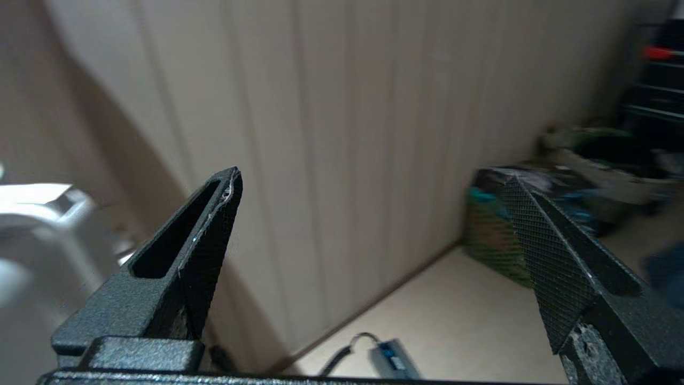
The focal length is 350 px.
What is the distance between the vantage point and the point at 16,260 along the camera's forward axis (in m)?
0.245

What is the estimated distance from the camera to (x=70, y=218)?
0.230m

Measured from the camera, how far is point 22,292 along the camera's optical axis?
0.808ft

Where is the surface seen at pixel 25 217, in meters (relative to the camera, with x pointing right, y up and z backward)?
(-0.206, -0.015, -0.220)

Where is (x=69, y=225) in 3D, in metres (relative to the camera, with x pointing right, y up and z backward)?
(-0.185, -0.021, -0.229)

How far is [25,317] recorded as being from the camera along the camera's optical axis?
25.1 cm

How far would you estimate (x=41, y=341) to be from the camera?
10.47 inches

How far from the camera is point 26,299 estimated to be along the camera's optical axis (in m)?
0.249

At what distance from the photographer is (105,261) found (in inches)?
10.18

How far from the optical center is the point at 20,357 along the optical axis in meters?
0.254

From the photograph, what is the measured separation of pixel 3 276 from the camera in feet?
0.778

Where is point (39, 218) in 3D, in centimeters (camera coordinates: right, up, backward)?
(-19.7, -1.6, -22.0)
